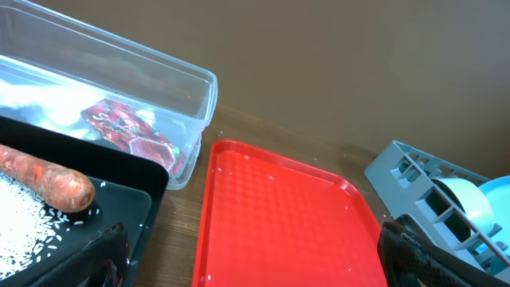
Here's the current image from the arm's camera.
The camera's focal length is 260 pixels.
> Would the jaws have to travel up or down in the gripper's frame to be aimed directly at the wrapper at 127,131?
Down
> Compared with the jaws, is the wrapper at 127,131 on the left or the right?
Left
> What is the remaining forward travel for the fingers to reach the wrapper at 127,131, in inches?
~8.8 inches
